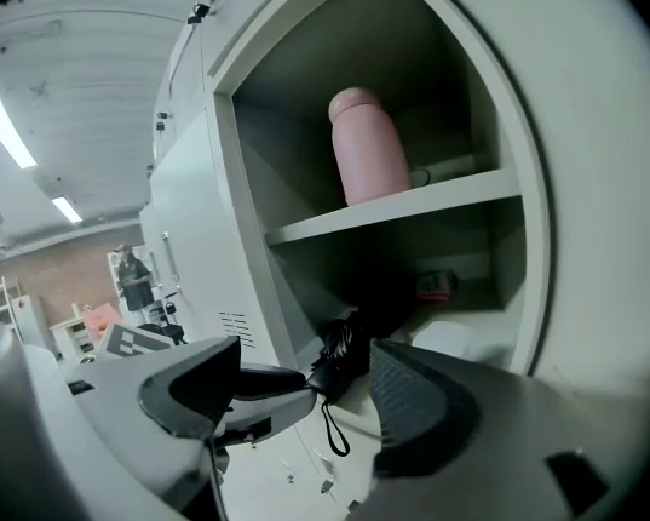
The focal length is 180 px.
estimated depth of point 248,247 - 0.208 metres
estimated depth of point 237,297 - 0.241 metres
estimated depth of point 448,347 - 0.232 metres
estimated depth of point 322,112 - 0.319 metres
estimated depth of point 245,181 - 0.200 metres
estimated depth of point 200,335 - 0.335 metres
